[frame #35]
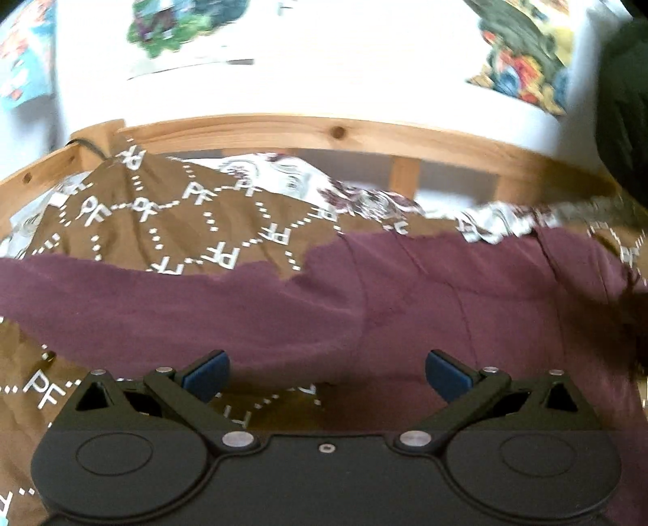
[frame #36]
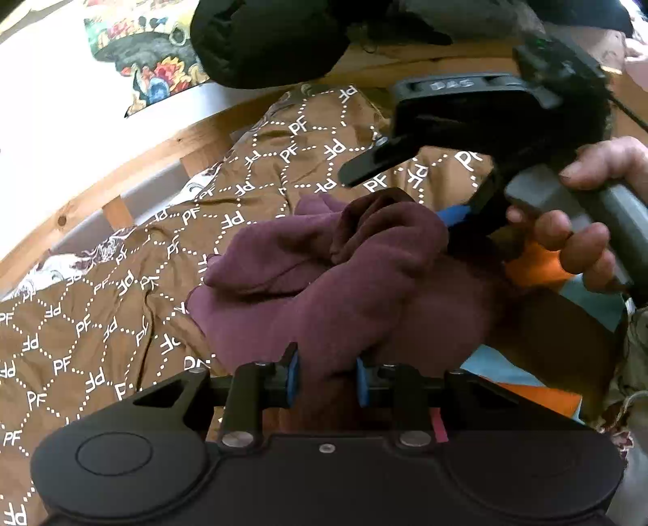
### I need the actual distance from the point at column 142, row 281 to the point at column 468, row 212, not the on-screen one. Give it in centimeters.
Approx. 38.4 centimeters

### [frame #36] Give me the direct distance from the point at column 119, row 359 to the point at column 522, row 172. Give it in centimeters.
Approx. 41.7 centimeters

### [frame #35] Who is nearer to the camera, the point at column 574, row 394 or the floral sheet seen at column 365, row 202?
The point at column 574, row 394

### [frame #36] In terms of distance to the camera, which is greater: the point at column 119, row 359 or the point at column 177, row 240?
The point at column 177, row 240

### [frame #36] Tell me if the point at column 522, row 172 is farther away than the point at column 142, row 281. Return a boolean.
False

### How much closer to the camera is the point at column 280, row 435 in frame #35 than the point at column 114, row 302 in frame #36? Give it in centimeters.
28.5 centimeters

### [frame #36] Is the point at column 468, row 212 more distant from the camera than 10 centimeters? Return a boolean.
True

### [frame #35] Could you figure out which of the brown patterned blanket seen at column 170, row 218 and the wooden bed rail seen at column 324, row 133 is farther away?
The wooden bed rail

